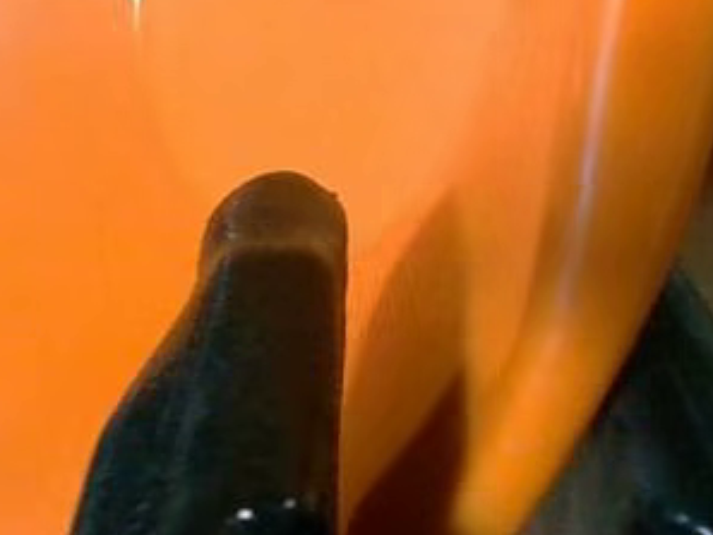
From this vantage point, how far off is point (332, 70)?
Somewhere near 0.151 m.
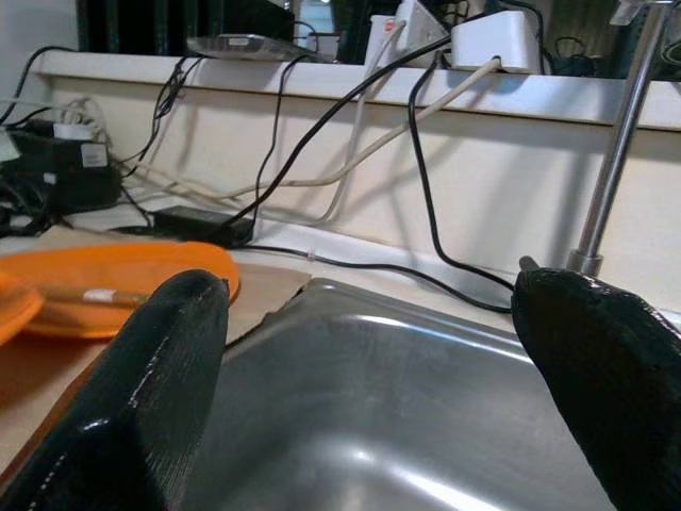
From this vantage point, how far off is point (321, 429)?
Somewhere near 0.434 m.
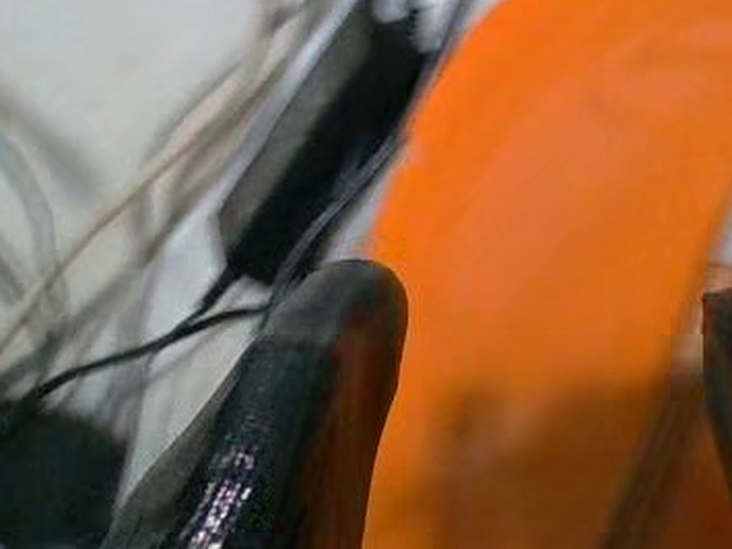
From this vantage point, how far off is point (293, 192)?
Somewhere near 0.374 m.
